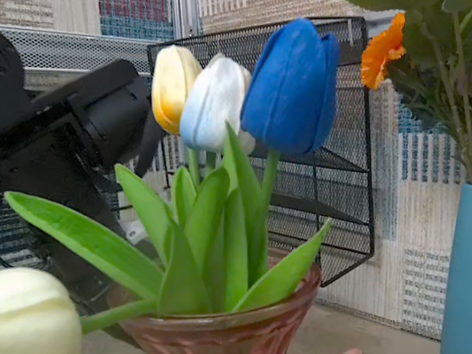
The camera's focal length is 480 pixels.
(1) If the pale tulip near (177, 71) stays put and the blue tulip near (290, 101) is nudged sideways toward it, is the blue tulip near (290, 101) nudged right or left? Format: JSON
Solution: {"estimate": "left"}
(2) If the arm swaps the places of the blue tulip near (290, 101) and the pale tulip near (177, 71), which way does the blue tulip near (290, 101) travel in the image, left or right? Format: JSON
Solution: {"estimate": "left"}
(3) Assuming they are the same real size, which would fill more of this camera's frame, the blue tulip near (290, 101) or the pale tulip near (177, 71)? Format: JSON
Solution: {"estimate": "the blue tulip"}
